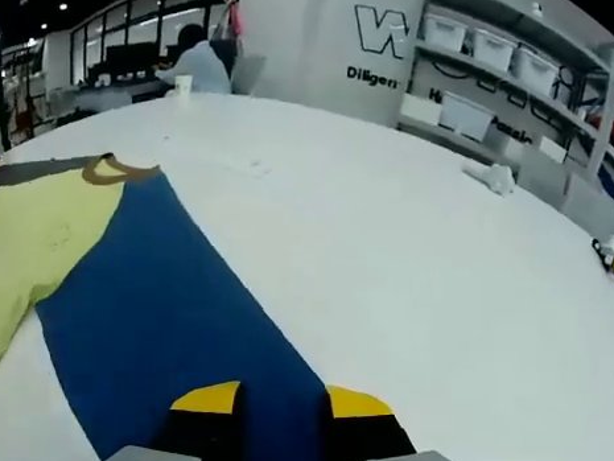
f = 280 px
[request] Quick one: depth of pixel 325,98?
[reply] around 240.3 cm
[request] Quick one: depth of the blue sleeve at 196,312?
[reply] around 15.2 cm
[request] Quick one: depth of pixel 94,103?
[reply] around 182.8 cm
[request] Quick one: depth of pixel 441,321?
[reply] around 18.2 cm
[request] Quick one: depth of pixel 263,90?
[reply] around 240.2 cm
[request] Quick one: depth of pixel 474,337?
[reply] around 17.3 cm
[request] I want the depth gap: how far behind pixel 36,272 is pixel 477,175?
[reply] around 41.4 cm
